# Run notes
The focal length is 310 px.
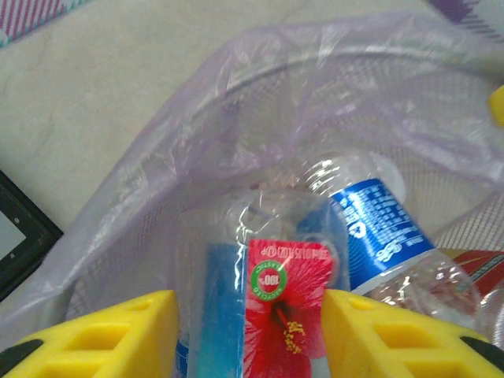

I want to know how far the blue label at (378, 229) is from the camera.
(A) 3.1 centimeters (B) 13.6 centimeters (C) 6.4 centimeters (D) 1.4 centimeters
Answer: (B)
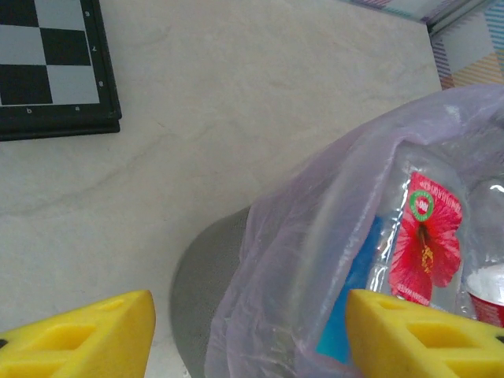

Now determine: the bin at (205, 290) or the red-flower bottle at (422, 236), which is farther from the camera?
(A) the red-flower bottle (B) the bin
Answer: (B)
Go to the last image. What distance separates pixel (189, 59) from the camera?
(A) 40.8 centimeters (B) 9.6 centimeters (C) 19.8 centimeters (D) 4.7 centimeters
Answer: (A)
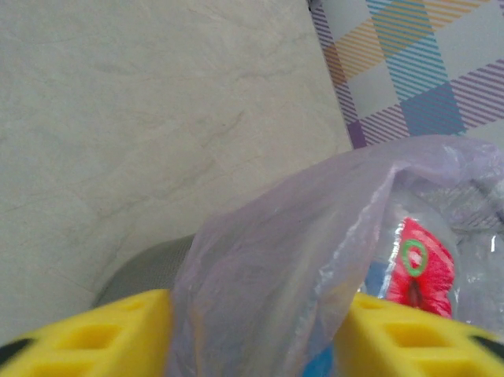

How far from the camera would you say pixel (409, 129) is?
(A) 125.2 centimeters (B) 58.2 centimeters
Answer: (B)
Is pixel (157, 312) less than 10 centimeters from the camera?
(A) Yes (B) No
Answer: (A)
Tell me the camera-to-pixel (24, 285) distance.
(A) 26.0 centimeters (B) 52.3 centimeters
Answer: (A)
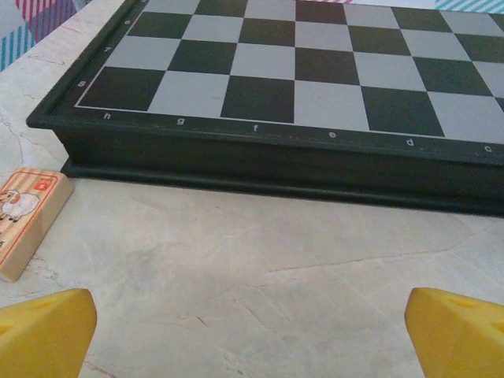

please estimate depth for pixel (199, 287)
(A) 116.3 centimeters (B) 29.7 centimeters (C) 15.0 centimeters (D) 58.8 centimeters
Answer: (C)
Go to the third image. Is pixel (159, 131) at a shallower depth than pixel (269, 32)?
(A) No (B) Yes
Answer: (B)
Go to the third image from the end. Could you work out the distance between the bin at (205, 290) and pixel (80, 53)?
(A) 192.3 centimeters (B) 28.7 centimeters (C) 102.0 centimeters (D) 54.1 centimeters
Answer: (B)
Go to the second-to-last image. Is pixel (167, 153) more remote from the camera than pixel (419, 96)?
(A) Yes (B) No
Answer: (B)
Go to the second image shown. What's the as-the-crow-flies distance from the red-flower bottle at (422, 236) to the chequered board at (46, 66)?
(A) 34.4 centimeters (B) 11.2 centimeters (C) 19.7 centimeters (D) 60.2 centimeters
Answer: (A)
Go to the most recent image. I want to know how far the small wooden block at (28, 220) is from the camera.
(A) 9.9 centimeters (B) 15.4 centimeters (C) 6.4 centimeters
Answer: (B)
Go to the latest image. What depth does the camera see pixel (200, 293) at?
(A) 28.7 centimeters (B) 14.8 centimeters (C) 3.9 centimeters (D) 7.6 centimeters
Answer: (B)
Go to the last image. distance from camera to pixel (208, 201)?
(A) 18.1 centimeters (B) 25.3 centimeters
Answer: (A)
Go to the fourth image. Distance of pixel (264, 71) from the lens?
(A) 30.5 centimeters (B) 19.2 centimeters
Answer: (B)
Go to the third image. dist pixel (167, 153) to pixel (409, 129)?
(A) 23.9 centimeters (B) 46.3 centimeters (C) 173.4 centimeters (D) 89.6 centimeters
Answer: (B)
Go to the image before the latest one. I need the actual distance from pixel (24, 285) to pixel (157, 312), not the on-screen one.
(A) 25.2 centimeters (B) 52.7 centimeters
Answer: (A)
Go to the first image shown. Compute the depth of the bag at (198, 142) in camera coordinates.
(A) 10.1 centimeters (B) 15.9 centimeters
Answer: (A)
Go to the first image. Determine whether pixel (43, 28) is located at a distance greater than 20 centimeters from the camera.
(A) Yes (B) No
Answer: (A)
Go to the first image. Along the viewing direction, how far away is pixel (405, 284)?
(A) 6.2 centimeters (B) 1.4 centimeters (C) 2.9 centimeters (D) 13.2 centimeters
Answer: (D)
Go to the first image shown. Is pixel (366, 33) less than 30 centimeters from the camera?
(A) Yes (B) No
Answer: (A)
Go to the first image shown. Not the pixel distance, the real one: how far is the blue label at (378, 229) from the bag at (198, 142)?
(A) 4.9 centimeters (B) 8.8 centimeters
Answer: (B)
